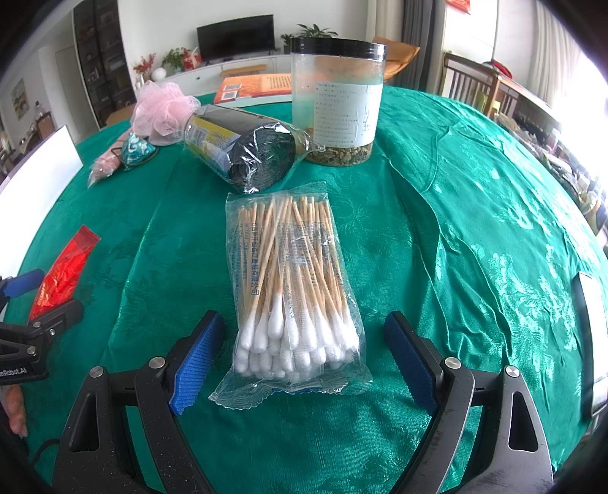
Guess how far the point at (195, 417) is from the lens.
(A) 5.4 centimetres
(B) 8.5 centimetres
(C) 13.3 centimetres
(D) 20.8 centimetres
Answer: (B)
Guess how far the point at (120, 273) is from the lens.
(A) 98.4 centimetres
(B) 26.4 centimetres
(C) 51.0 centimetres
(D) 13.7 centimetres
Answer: (D)
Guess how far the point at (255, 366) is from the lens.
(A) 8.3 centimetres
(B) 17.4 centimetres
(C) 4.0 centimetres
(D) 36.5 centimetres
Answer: (A)
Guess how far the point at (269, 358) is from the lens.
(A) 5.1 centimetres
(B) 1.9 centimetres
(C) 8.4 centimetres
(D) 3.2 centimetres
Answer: (C)
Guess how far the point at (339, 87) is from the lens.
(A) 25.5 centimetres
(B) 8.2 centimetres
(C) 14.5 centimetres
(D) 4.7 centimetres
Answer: (C)
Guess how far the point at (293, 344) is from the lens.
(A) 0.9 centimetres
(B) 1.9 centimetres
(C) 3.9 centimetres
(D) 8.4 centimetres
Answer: (D)
